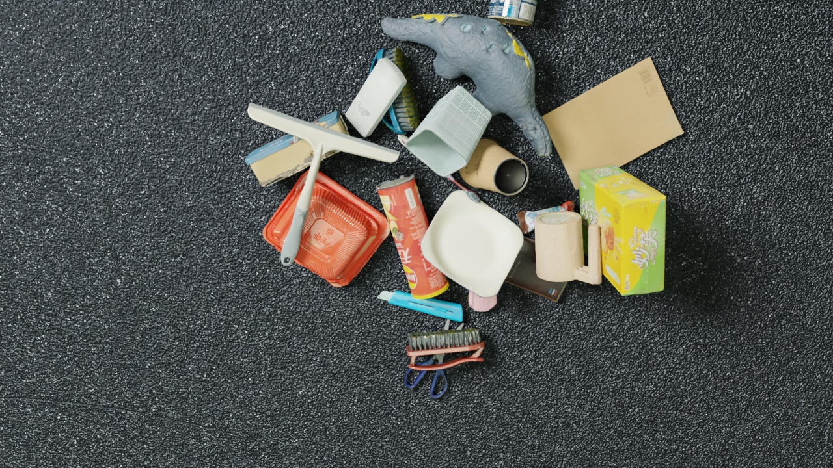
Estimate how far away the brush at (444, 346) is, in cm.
111.2
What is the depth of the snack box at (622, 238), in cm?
98.9
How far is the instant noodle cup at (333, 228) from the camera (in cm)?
104.5
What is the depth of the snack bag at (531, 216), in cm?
108.1
